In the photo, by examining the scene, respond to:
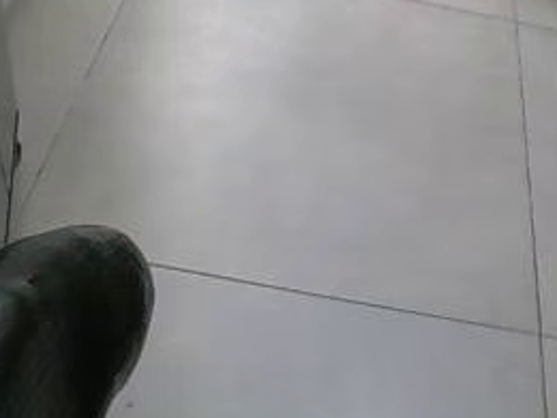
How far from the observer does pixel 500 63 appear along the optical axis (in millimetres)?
1222

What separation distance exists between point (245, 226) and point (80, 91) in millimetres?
285

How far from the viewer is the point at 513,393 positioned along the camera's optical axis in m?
0.903

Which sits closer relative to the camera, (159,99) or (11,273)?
(11,273)

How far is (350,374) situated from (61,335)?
0.838 m

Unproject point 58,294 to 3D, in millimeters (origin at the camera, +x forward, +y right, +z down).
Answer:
(82, -20, 8)

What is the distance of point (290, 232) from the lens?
997mm

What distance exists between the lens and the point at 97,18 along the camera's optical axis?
1.180 metres

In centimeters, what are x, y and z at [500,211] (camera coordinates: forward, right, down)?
(105.0, 27.3, 0.2)

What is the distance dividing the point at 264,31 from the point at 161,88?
0.184 metres

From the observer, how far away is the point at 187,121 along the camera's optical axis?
1.082 meters

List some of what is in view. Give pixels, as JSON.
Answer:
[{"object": "tiled floor", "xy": [328, 121]}]

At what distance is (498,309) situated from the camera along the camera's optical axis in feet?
3.160

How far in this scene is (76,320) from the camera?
0.276ft

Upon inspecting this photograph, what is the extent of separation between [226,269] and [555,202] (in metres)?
0.426

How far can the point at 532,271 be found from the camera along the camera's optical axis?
99.8 centimetres
